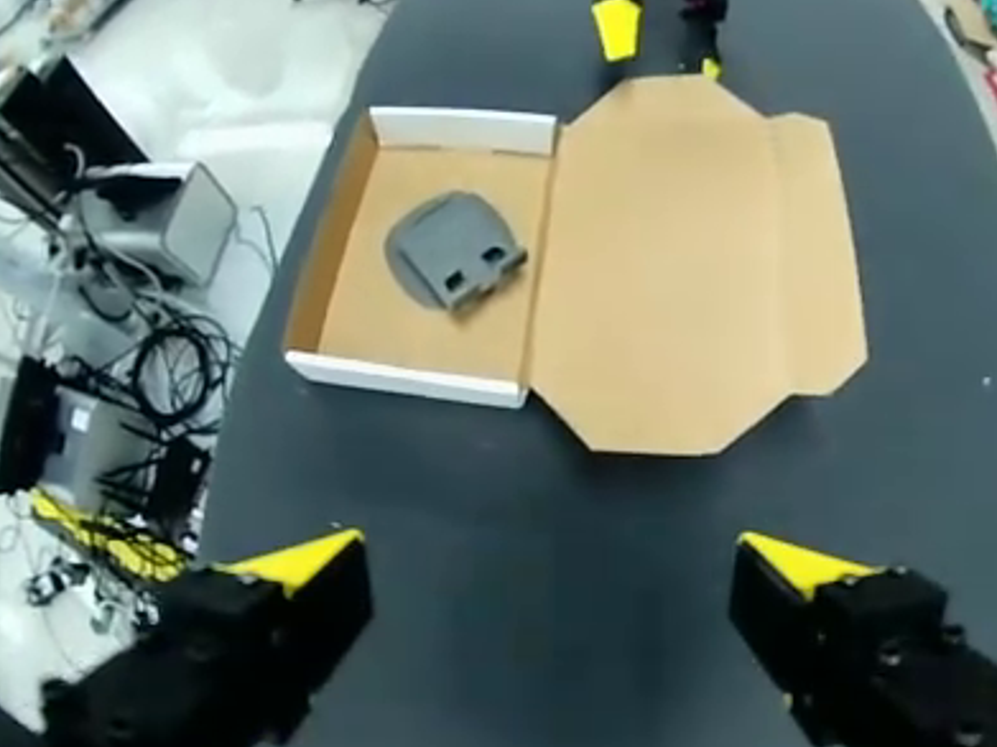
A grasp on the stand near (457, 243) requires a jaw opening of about 8.2cm.
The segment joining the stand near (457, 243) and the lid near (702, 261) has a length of 15.5cm.
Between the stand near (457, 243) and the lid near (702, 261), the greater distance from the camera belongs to the stand.
